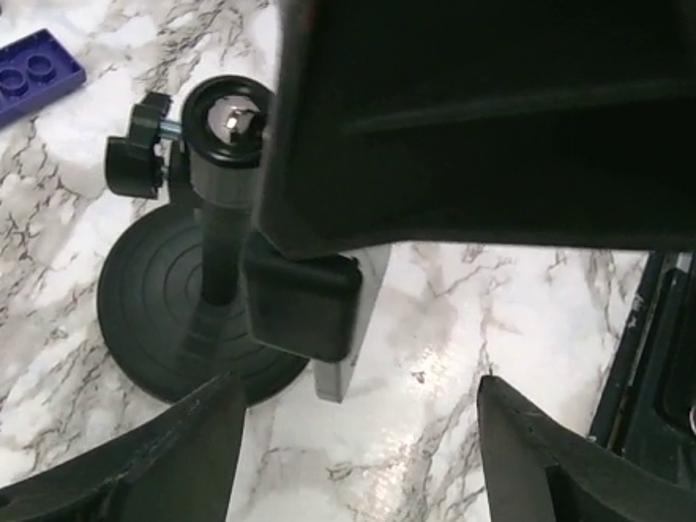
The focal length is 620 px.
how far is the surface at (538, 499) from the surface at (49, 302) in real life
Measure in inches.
Around 11.0 in.
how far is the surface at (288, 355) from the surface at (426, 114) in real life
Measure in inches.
Around 9.7 in.
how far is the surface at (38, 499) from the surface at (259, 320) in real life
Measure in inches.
Around 2.5 in.
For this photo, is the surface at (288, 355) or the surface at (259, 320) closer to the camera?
The surface at (259, 320).
